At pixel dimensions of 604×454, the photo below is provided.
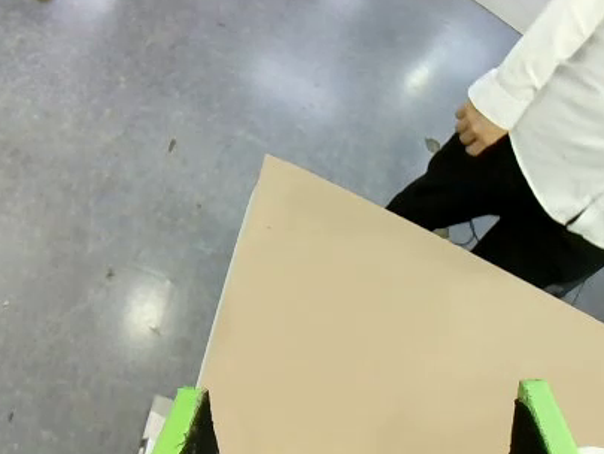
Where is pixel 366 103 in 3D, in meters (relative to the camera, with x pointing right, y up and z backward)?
(0.239, 0.472, -2.023)

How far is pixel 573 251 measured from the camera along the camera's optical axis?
0.803 metres

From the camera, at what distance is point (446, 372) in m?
0.522

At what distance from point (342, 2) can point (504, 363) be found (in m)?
2.101

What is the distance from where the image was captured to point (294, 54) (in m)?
1.969

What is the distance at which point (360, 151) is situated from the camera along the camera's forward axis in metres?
1.881

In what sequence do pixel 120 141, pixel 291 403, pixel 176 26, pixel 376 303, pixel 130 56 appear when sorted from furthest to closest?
pixel 176 26, pixel 130 56, pixel 120 141, pixel 376 303, pixel 291 403

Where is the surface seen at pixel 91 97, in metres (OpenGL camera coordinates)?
(-0.616, 0.375, -1.470)

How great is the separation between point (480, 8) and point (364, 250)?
119.16 inches

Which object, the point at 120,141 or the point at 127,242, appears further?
the point at 120,141

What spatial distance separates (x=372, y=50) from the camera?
222.5cm

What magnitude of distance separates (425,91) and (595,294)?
3.977 feet

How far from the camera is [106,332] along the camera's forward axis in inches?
47.06

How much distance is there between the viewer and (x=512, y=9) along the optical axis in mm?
3293

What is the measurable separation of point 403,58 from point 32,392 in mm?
1970

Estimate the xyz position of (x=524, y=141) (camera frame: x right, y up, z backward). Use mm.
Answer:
(319, 127, -732)

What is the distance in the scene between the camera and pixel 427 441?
472 mm

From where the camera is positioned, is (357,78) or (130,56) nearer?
(130,56)

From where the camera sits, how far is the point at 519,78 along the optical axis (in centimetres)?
60.7

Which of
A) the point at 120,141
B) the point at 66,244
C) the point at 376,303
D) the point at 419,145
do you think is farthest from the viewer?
the point at 419,145

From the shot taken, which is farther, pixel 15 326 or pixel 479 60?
pixel 479 60

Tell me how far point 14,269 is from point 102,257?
22.4 cm

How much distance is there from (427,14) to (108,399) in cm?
239.3
